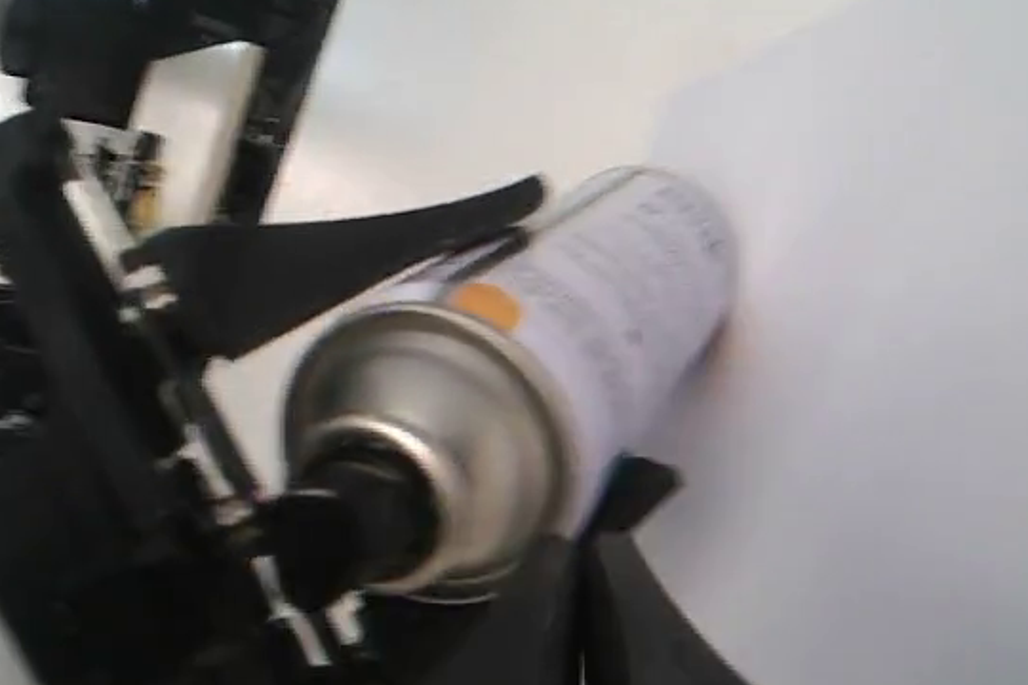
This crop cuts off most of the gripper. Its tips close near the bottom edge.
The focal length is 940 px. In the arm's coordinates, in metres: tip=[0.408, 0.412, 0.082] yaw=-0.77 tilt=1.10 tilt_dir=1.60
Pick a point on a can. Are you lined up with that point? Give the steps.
Can: at (520, 360)
Where the gripper would land if lowered vertically: (986, 682)
Gap right in the picture ≈ -0.018 m
Gap up in the picture ≈ 0.046 m
Picture right, in the arm's axes = (cos(yaw), sin(yaw)) = (cos(-0.77), sin(-0.77)) = (0.718, -0.696)
Picture up, in the arm's axes = (-sin(yaw), cos(yaw)) = (0.696, 0.718)
Move = gap right * picture right + gap up * picture up = -0.018 * (0.718, -0.696) + 0.046 * (0.696, 0.718) = (0.019, 0.046) m
Target = tip + move = (0.408, 0.412) + (0.019, 0.046) = (0.427, 0.458) m
Distance to move = sqrt(0.019^2 + 0.046^2) = 0.050 m
Lined up (within 0.02 m)? 0.050 >= 0.02, so no
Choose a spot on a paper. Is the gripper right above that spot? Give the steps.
Paper: at (918, 535)
Where the gripper would land if lowered vertically: (986, 682)
Gap right in the picture ≈ -0.011 m
Gap up in the picture ≈ 0.028 m
Picture right, in the arm's axes = (cos(yaw), sin(yaw)) = (cos(-0.77), sin(-0.77)) = (0.718, -0.696)
Picture up, in the arm's axes = (-sin(yaw), cos(yaw)) = (0.696, 0.718)
Move = gap right * picture right + gap up * picture up = -0.011 * (0.718, -0.696) + 0.028 * (0.696, 0.718) = (0.012, 0.028) m
Target = tip + move = (0.408, 0.412) + (0.012, 0.028) = (0.420, 0.440) m
Distance to move = sqrt(0.012^2 + 0.028^2) = 0.030 m
Lined up (within 0.02 m)? 0.030 >= 0.02, so no
